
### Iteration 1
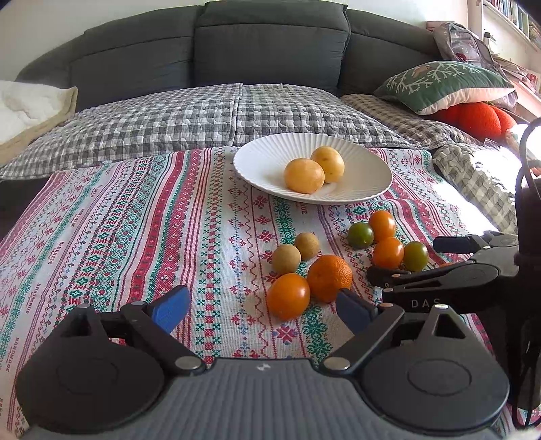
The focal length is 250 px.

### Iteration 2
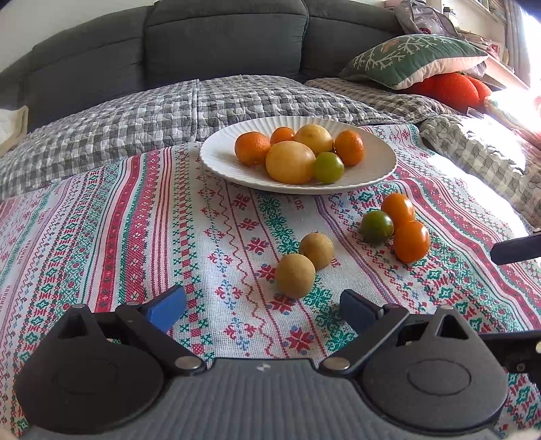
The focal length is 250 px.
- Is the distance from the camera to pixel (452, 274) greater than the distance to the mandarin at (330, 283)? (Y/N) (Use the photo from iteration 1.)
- N.
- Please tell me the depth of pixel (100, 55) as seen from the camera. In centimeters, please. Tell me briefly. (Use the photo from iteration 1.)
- The distance between the lens and pixel (100, 55) is 70 centimetres.
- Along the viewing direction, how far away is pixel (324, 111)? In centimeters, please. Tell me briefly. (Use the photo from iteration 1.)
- Pixel (324, 111) is at a depth of 47 centimetres.
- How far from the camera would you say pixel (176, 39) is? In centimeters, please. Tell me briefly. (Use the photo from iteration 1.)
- The camera is separated from pixel (176, 39) by 73 centimetres.
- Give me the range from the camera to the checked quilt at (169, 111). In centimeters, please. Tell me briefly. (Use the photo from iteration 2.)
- The z-distance from the camera to the checked quilt at (169, 111) is 35 centimetres.
